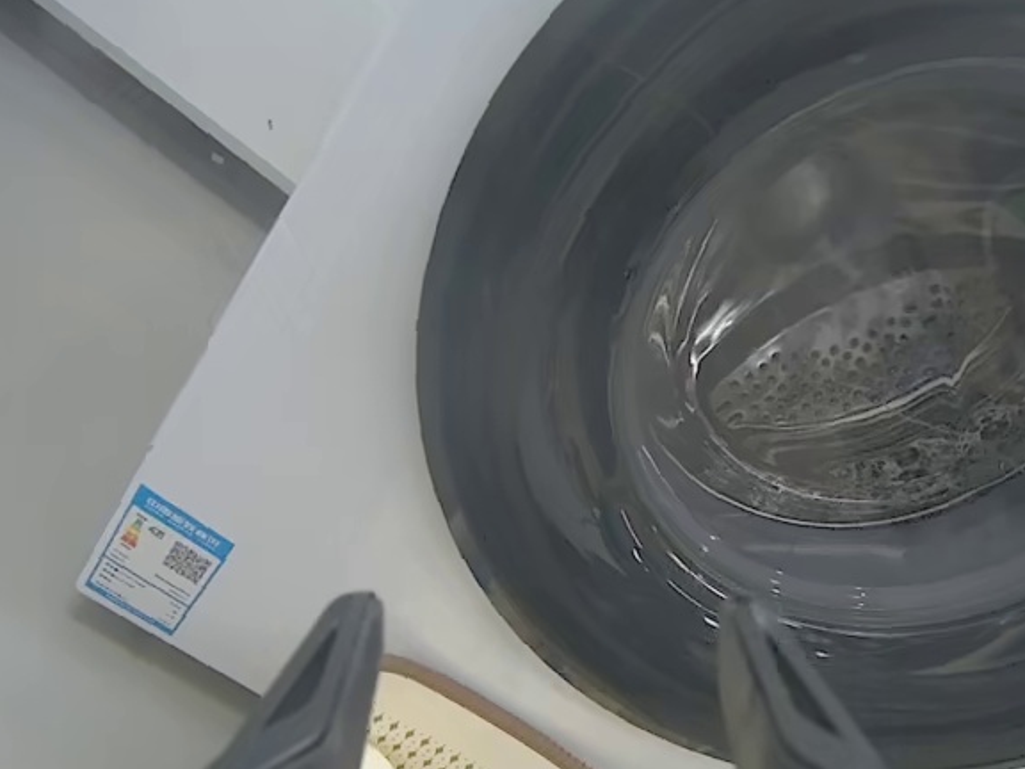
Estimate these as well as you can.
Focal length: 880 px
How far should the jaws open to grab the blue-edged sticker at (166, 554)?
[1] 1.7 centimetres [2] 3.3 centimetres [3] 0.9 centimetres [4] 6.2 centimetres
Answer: [4] 6.2 centimetres
